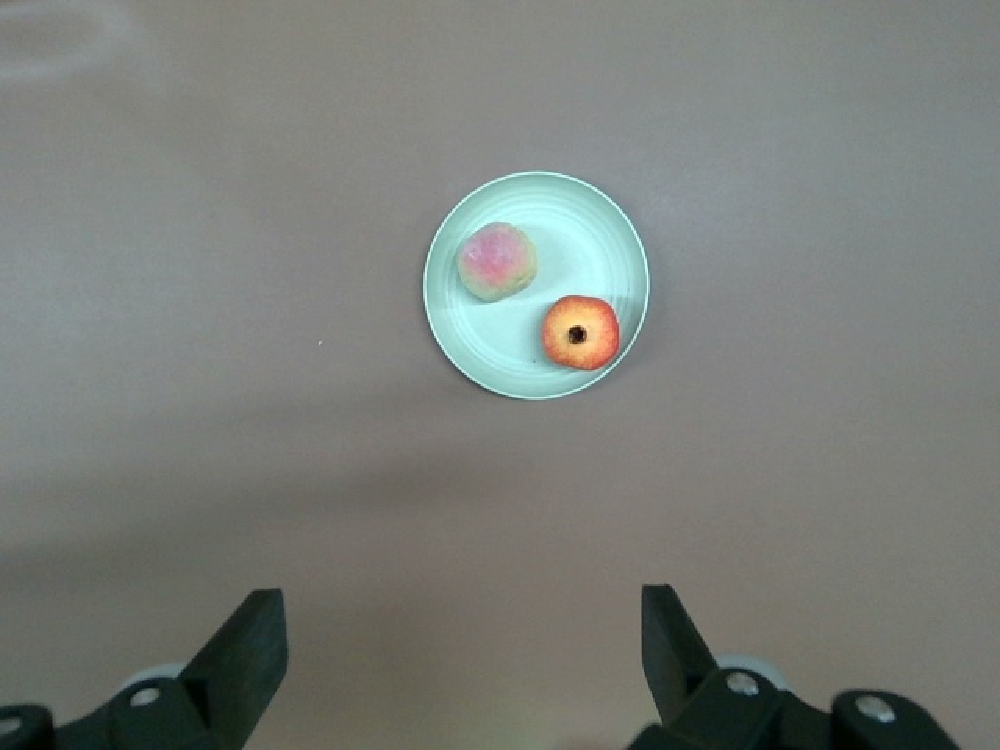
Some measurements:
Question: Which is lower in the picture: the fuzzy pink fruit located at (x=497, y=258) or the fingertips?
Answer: the fingertips

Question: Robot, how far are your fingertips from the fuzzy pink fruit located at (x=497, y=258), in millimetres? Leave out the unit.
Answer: 429

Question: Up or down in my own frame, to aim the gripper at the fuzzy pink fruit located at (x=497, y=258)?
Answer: up

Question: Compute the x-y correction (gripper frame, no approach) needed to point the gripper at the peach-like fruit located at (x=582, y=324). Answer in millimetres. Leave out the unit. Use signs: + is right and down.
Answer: (87, -63)

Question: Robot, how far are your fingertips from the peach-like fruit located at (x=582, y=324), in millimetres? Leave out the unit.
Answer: 416

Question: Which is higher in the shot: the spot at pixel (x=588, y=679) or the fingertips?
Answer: the fingertips

